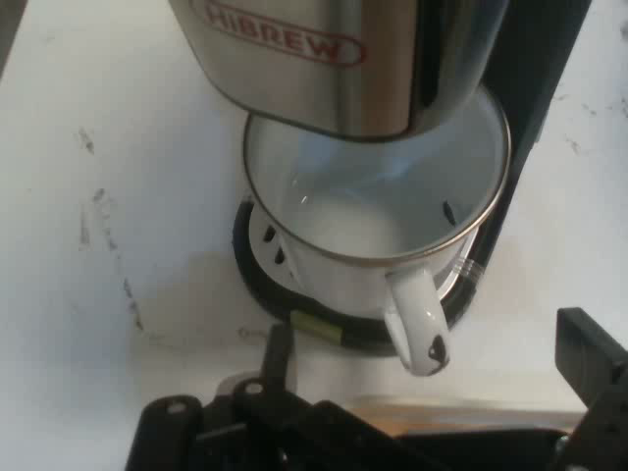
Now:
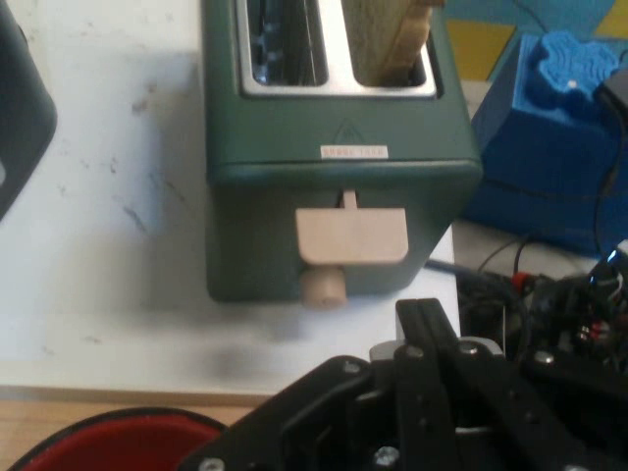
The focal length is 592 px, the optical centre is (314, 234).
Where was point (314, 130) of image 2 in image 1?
out of view
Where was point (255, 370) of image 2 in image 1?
out of view
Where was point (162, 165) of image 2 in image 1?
out of view
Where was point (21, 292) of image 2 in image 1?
[570, 282]
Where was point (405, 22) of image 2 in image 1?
out of view
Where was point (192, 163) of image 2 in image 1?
out of view
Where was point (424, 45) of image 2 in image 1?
out of view
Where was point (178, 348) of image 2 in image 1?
out of view
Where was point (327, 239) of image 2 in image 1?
out of view
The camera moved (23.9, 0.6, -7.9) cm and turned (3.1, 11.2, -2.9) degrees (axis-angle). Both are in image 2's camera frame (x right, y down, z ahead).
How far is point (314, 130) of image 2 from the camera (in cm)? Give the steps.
Same point in image 1: out of view, so can't triangulate
Depth by eye ≈ 26.3 cm
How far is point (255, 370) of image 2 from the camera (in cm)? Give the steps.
Same point in image 1: out of view, so can't triangulate
Depth by eye ≈ 36.7 cm
